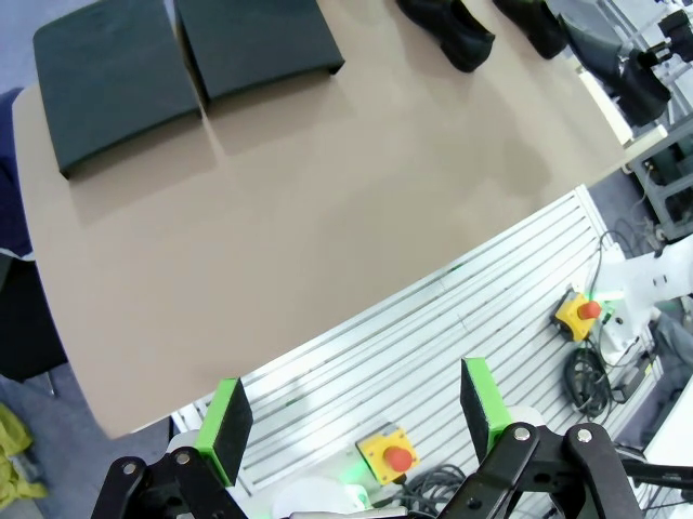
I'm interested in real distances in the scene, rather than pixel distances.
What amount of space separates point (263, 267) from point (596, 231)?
83.0 cm

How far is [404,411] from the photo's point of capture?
2.156 feet

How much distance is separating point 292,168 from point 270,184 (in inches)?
1.67

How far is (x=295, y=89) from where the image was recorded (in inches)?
23.11

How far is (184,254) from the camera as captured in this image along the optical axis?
492 millimetres

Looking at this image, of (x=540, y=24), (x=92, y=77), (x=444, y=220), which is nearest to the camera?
(x=92, y=77)

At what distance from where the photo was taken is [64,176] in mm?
443

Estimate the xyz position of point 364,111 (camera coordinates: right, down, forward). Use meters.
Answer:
(0.025, -0.252, 0.608)

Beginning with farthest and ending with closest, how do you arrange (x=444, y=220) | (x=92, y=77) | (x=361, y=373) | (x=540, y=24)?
1. (x=540, y=24)
2. (x=361, y=373)
3. (x=444, y=220)
4. (x=92, y=77)

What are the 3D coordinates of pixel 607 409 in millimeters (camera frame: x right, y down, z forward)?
(613, 338, 747)

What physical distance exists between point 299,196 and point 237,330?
0.673 ft

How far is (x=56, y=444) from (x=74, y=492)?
201 millimetres

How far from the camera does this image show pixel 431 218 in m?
0.594

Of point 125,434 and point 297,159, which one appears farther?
point 297,159

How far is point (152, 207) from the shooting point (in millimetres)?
493

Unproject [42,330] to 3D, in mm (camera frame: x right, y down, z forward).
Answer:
(-830, 173, 829)

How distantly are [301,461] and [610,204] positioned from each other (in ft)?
7.247

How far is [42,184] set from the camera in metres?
0.453

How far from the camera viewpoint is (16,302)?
0.822m

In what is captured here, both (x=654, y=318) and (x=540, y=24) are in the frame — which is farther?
(x=654, y=318)

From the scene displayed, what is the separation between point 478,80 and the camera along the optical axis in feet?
2.280

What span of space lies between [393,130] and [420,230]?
0.175m

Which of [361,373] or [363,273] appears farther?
[361,373]
